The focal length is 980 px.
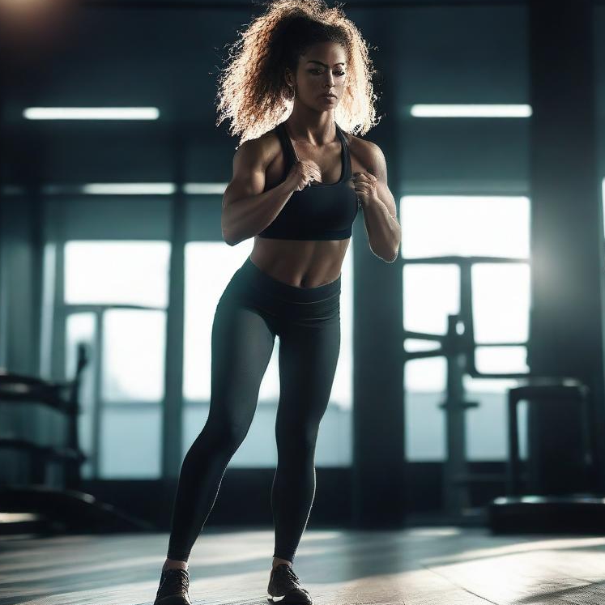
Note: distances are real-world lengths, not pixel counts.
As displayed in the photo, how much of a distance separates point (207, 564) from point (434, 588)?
105 cm

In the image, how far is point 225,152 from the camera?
8.10m

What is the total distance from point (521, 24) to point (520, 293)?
2.34 meters

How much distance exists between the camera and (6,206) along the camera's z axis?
8569 mm

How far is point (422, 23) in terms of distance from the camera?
6166 mm

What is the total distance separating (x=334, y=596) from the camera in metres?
2.08

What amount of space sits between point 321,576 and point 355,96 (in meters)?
1.24

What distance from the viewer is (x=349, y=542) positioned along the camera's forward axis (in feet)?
14.1

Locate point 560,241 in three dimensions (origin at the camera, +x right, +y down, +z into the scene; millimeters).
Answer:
(1367, -323, 5205)

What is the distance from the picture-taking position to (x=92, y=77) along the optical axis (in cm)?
699

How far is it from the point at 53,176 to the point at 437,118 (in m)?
3.35

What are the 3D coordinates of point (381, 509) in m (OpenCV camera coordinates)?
(0.58, 1.50, 7.16)

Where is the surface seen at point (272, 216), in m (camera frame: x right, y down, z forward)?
(-0.06, -0.17, 1.89)

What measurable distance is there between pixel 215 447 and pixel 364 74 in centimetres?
94

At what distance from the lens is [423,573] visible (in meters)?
2.65

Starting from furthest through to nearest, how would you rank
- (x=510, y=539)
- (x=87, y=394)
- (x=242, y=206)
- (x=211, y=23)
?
(x=87, y=394), (x=211, y=23), (x=510, y=539), (x=242, y=206)

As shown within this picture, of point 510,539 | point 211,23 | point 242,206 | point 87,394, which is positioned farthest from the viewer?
point 87,394

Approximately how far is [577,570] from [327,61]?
149 centimetres

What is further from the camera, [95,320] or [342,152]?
[95,320]

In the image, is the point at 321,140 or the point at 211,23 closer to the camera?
the point at 321,140

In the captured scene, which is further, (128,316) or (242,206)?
(128,316)

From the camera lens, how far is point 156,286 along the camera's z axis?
316 inches

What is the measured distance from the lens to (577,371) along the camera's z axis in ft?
16.7
